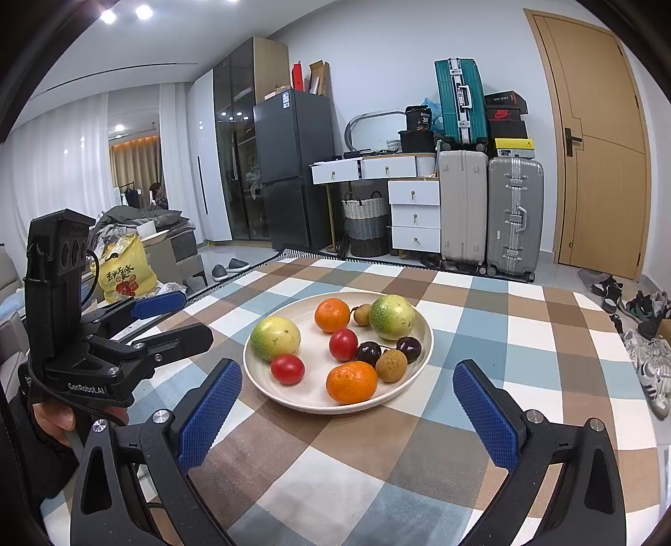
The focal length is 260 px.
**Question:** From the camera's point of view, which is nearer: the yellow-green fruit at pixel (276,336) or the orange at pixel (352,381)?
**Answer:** orange

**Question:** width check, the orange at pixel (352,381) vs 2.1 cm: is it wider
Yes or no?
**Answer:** yes

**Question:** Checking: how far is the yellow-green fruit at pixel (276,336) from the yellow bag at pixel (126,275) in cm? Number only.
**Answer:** 96.7

